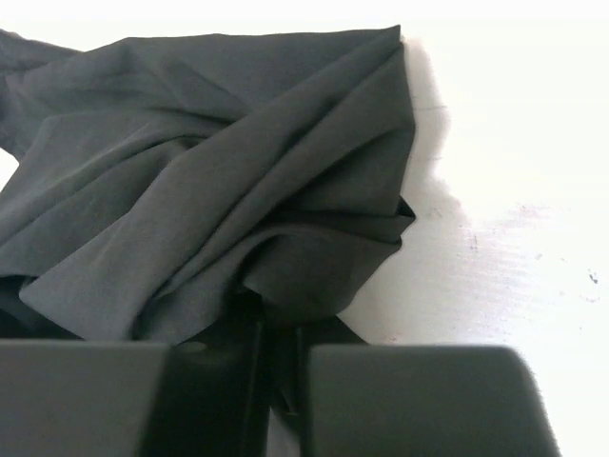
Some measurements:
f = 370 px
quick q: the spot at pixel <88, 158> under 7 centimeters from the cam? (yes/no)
No

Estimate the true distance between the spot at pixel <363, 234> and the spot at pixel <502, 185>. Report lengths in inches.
1.4 inches

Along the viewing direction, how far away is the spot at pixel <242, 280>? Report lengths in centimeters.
10.1 centimeters

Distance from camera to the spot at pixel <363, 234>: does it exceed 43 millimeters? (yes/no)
Yes

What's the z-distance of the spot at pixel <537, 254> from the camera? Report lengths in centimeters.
8.9 centimeters

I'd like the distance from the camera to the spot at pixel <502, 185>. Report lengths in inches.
3.4 inches

